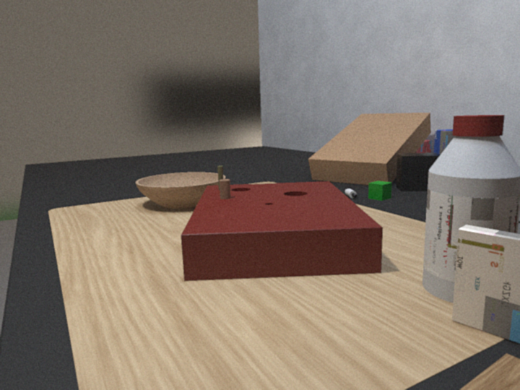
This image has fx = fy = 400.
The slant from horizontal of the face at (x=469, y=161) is 57 degrees.
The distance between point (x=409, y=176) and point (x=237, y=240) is 0.409 metres.
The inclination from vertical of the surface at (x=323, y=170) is 19 degrees.
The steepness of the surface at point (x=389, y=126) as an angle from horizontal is 19 degrees.
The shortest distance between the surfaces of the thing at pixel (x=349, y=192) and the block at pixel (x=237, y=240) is 0.075 metres.
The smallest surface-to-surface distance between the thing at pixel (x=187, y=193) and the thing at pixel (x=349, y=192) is 0.185 metres.
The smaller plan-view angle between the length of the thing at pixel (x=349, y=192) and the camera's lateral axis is 83 degrees.
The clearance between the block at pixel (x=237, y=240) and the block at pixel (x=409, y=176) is 0.172 metres.
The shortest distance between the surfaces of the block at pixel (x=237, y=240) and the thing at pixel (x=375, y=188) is 0.095 metres.
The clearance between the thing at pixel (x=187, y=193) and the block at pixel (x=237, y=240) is 0.017 metres.
